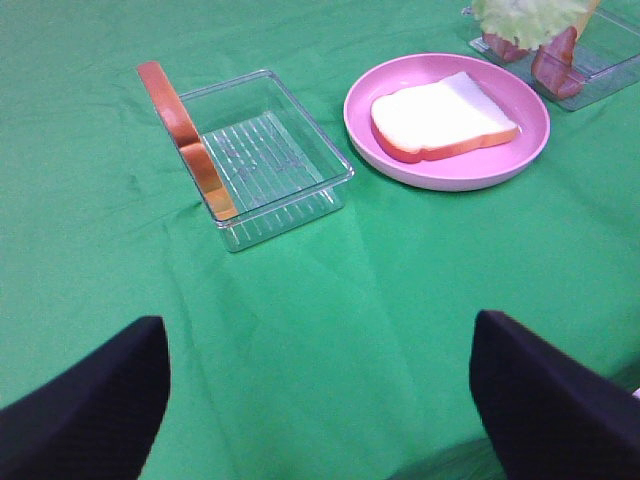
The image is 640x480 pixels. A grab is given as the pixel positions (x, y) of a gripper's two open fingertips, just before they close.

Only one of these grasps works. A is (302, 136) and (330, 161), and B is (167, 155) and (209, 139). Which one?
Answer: B

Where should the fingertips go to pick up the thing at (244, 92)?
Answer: [[295, 157], [335, 140]]

